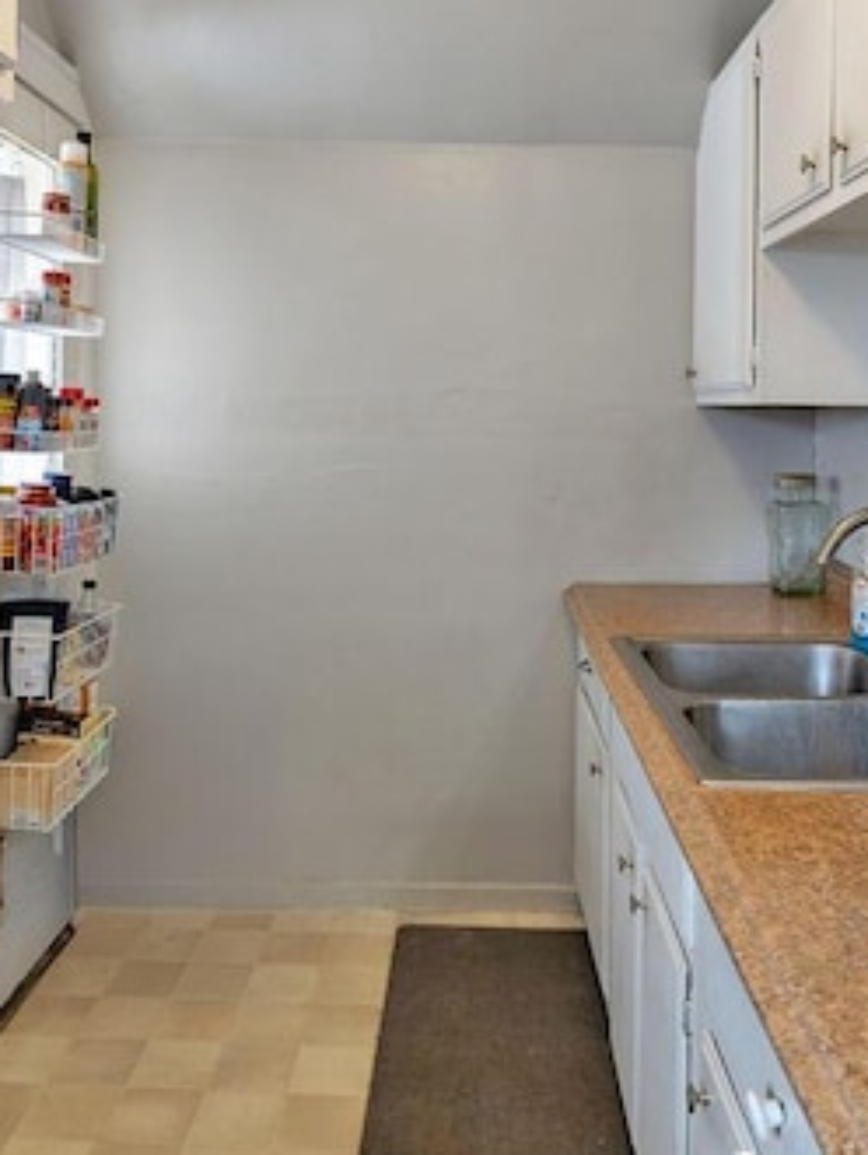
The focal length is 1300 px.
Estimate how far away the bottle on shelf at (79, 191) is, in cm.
291.2
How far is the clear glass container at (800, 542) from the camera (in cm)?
319.5
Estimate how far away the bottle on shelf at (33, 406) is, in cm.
252.7
